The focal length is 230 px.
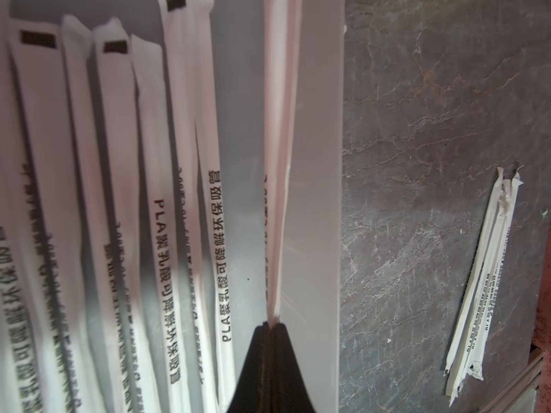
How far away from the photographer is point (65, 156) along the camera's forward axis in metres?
0.091

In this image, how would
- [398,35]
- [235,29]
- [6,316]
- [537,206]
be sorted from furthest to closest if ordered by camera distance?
[537,206] > [398,35] > [235,29] > [6,316]

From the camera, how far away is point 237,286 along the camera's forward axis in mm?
140

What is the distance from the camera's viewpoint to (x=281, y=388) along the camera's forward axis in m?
0.064

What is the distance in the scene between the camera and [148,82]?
0.102m

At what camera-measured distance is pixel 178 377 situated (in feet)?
0.407

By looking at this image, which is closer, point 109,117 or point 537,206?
point 109,117

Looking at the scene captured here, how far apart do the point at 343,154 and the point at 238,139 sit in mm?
81

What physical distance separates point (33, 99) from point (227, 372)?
15.1 cm

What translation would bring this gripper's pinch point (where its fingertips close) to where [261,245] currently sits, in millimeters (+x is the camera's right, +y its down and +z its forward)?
(-7, -27, 48)

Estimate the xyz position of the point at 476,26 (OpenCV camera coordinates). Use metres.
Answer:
(0.194, -0.162, 0.226)

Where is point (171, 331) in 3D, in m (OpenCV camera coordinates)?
(-0.054, 0.061, 0.120)

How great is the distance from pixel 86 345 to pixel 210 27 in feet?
0.492

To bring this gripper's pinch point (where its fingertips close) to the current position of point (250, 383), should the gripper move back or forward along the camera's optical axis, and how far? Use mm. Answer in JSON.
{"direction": "back", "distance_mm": 31}

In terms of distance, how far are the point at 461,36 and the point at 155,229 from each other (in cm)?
29.8

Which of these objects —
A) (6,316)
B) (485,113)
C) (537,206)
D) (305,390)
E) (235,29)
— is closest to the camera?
(305,390)

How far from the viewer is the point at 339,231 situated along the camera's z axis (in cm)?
17.6

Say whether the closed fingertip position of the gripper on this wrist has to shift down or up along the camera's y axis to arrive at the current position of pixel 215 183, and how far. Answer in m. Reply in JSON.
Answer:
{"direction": "up", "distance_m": 0.061}

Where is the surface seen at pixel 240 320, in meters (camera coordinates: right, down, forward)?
(-0.022, 0.066, 0.143)

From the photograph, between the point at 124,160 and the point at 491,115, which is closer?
the point at 124,160

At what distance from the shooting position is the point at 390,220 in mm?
202

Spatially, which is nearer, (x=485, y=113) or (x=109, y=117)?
(x=109, y=117)

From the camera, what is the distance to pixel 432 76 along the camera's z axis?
20.4cm

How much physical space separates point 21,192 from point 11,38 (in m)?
0.052

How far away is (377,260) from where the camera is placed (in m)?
0.200

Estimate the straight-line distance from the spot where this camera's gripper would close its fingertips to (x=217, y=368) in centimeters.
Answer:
6.3
